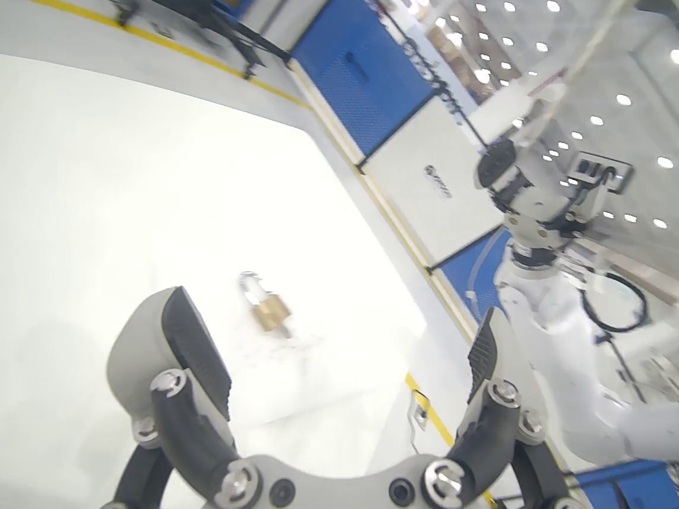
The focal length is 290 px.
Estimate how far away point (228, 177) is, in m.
0.409
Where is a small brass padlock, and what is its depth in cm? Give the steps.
Location: (269, 310)
Edge pixels: (243, 272), (288, 337)
Apparent span = sqrt((288 - 243)^2 + (337 - 272)^2) = 79 px
Actual span: about 9.8 cm
Depth = focal length * actual span / apparent span = 290 * 9.8 / 79 = 36.0 cm
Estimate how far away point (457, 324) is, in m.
3.432
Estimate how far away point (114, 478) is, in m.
0.181
